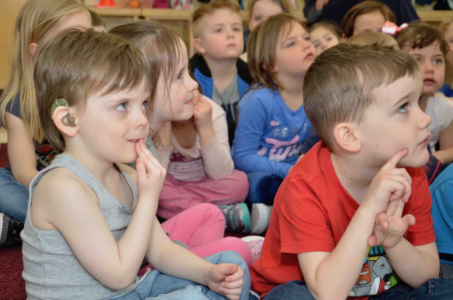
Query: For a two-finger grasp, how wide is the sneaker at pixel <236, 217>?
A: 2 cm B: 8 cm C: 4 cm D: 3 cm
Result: B
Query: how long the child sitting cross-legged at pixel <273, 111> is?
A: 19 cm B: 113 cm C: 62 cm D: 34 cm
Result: C
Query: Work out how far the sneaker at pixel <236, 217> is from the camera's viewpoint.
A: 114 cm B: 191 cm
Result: B
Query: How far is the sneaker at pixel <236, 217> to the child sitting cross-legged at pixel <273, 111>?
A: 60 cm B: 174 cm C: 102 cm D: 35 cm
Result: D
